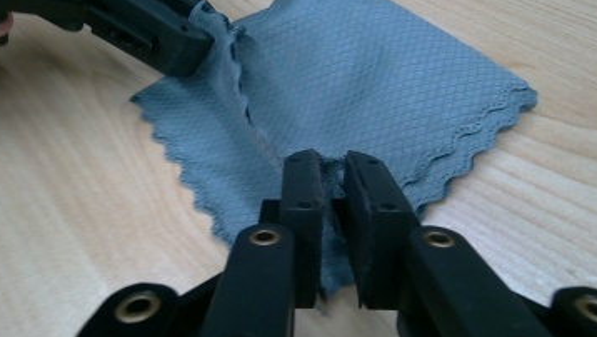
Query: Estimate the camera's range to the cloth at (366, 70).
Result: 13.7 cm
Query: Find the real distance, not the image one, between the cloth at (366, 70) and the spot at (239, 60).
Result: 5.0 cm
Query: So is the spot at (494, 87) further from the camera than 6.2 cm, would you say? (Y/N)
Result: Y
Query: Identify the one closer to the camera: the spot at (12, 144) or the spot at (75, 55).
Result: the spot at (12, 144)
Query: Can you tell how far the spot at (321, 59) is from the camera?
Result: 14.3 cm
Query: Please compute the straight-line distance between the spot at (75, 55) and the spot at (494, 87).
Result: 20.0 cm
